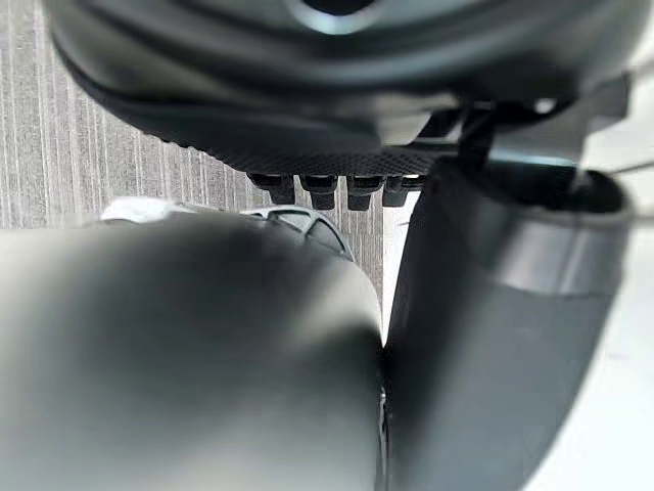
- estimated depth of the spot at (441,261): 5.1 centimeters
- farther from viewpoint the spot at (100,174) vs the spot at (31,340): the spot at (100,174)
- camera proximity the spot at (202,187) vs the spot at (619,302): the spot at (619,302)
- distance from camera to the spot at (412,146): 6.1 centimeters
- est. distance the spot at (441,261) to the spot at (619,302): 16.2 centimeters
